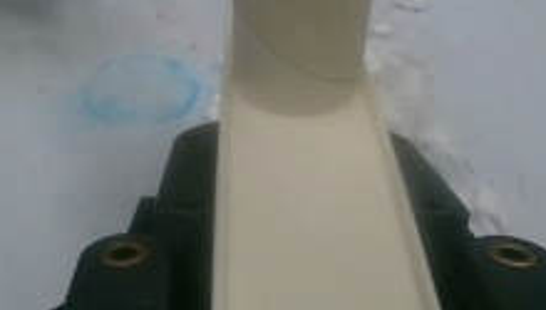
(1) How far is the surface at (98, 53) from me, looking through this camera, in centimeters?
Solution: 24.2
(2) What distance is there between the surface at (266, 224) and the surface at (524, 199), in centimeters?
Solution: 15.6
(3) How far away from the viewer does the surface at (266, 224) sit, in centimeters?
Solution: 8.0
